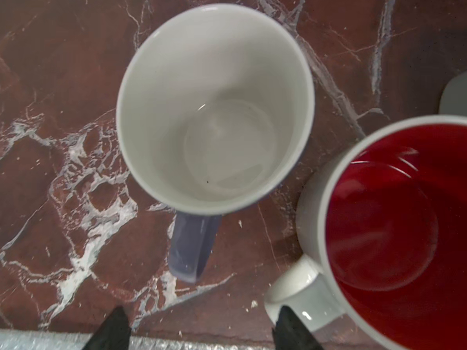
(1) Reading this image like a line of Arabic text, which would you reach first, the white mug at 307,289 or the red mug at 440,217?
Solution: The red mug.
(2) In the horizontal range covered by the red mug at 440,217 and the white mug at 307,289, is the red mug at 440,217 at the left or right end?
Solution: Right.
